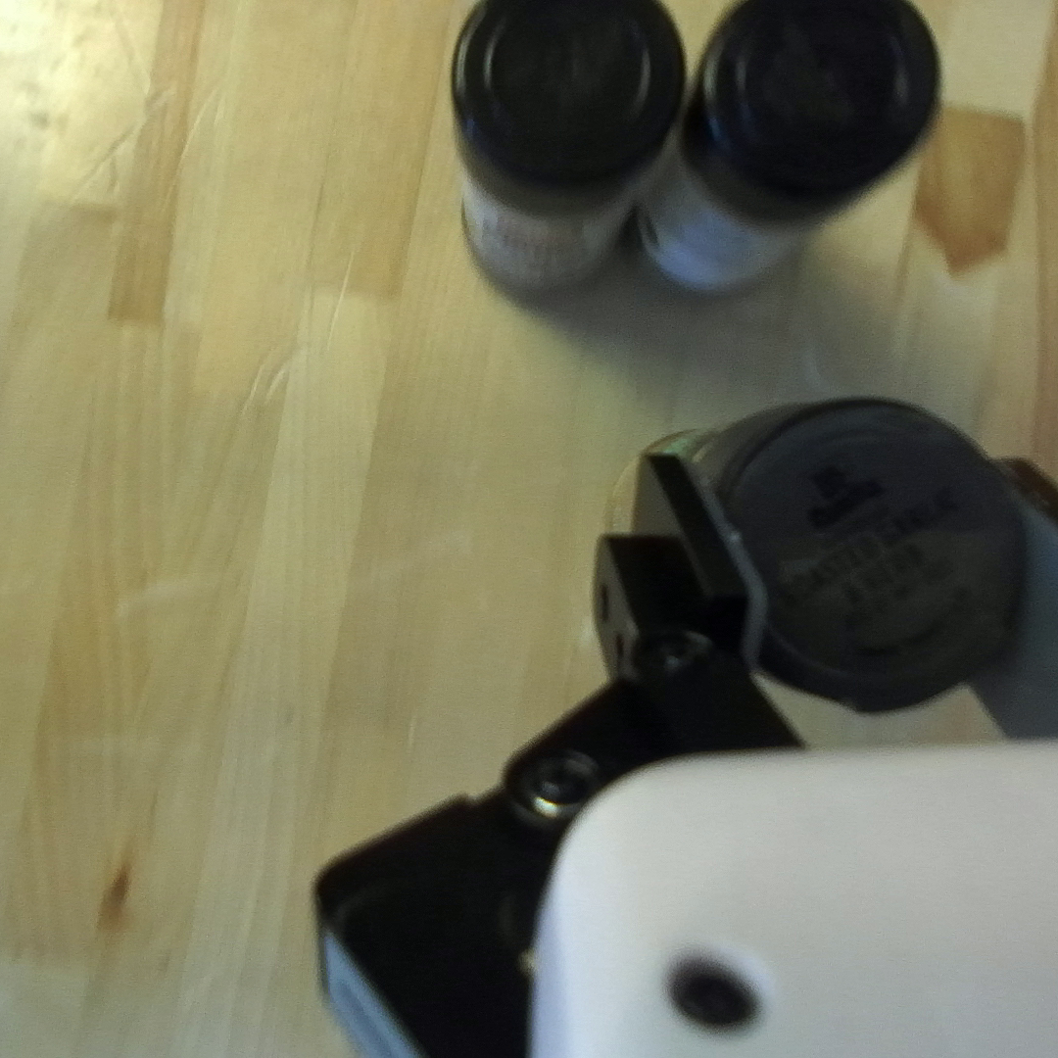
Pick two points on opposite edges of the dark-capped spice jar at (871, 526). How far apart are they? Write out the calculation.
Physical size ≈ 4.3 cm
Edge pixels: (829, 400), (929, 697)
Apparent size = √((929 − 829)² + (697 − 400)²) = 313 px
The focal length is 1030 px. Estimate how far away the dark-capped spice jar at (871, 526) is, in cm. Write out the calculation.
Depth = focal length × physical size / apparent size = 1030 × 4.3 / 313 = 14.2 cm
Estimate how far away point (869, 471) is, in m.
0.142
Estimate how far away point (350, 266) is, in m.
0.303
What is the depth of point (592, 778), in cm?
11.0
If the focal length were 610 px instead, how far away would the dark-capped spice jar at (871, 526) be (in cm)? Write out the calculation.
Depth = focal length × physical size / apparent size = 610 × 4.3 / 313 = 8.4 cm
